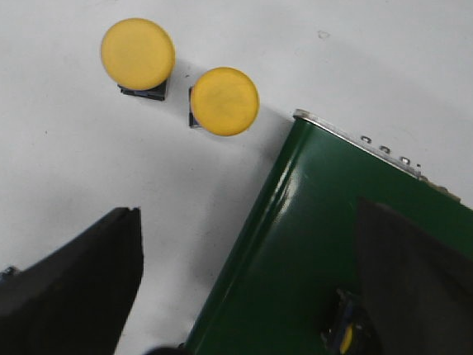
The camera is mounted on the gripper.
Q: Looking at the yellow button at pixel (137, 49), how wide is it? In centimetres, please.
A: approx. 3.8 centimetres
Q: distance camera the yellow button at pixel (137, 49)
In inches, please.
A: approx. 8.6 inches
